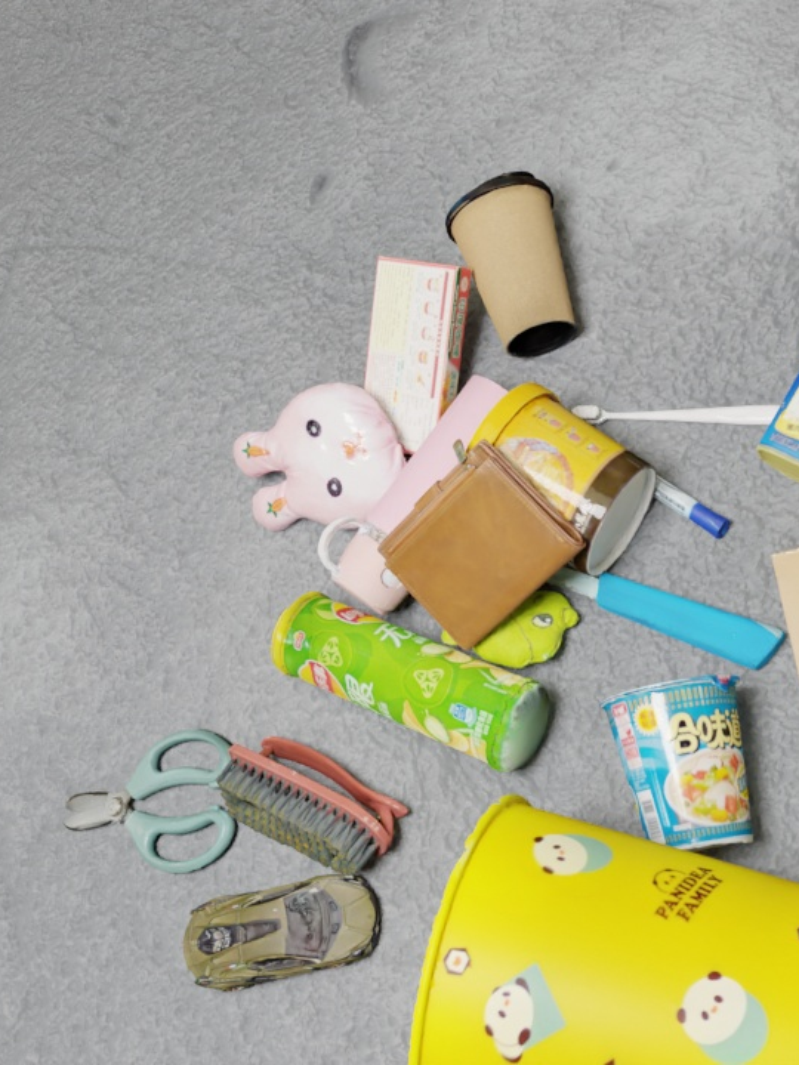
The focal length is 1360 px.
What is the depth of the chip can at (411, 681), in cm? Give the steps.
Opposite edges: (279, 616), (544, 737)
Physical span across the view ≈ 22.1 cm
Span in pixels = √((544 − 279)² + (737 − 616)²) = 291 px
Distance from the camera = focal length × physical span / span in pixels = 1360 × 22.1 / 291 = 103.3 cm
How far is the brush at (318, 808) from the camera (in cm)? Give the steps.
Opposite edges: (227, 761), (393, 845)
Physical span across the view ≈ 14.2 cm
Span in pixels = √((393 − 227)² + (845 − 761)²) = 186 px
Distance from the camera = focal length × physical span / span in pixels = 1360 × 14.2 / 186 = 103.8 cm
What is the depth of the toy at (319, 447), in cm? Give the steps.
Opposite edges: (251, 501), (404, 448)
Physical span across the view ≈ 13.3 cm
Span in pixels = √((404 − 251)² + (501 − 448)²) = 162 px
Distance from the camera = focal length × physical span / span in pixels = 1360 × 13.3 / 162 = 111.7 cm
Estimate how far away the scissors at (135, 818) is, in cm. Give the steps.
Opposite edges: (64, 823), (236, 823)
Physical span across the view ≈ 14.2 cm
Span in pixels = 236 − 64 = 172 px
Distance from the camera = focal length × physical span / span in pixels = 1360 × 14.2 / 172 = 112.3 cm
